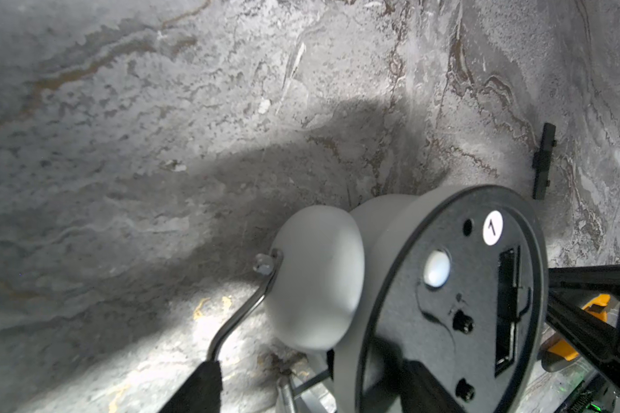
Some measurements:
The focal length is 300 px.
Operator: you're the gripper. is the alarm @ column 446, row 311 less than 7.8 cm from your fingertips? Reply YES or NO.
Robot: YES.
